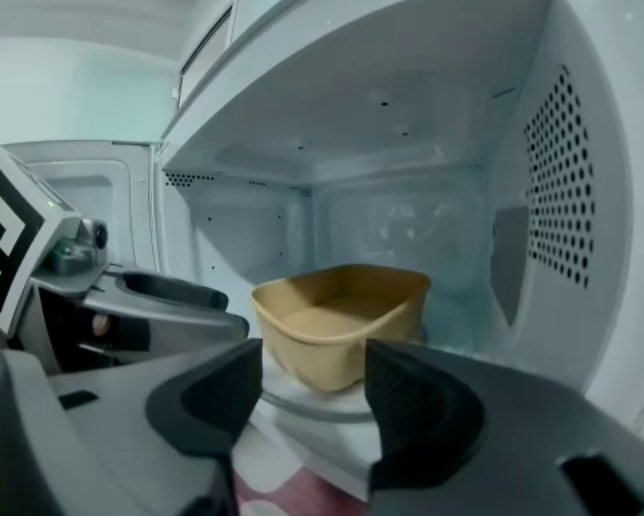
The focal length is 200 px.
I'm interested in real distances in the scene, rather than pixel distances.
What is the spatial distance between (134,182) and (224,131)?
0.424ft

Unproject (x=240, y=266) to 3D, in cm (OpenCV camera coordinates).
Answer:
(-11.8, 1.3, 27.9)

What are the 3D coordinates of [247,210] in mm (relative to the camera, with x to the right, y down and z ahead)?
(-107, -69, 271)

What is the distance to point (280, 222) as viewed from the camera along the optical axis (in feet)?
1.106

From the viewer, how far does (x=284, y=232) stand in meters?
0.348

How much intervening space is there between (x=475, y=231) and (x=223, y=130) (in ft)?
1.015

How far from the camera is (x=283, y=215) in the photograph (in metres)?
0.338

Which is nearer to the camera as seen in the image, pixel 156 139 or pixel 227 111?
pixel 227 111

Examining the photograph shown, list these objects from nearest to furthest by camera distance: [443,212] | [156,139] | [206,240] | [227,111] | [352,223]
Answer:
[227,111], [156,139], [206,240], [443,212], [352,223]

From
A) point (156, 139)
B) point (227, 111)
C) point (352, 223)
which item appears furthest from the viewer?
point (352, 223)

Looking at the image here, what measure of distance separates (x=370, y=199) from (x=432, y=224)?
4.27 inches

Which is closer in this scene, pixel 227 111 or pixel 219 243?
pixel 227 111

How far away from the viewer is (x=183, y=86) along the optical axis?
3.694ft

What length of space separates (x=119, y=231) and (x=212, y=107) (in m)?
0.159

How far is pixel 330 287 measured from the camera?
236mm

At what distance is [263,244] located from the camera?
0.313 meters

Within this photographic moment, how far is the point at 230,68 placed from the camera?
0.072 metres

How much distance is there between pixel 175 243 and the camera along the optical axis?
18.5 centimetres

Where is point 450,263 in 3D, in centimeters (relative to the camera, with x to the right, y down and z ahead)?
(18.9, 1.0, 27.4)

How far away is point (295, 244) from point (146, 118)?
1.760m

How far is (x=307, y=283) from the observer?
0.193 m

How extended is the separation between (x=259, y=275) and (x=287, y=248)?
75mm

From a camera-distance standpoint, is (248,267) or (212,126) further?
(248,267)
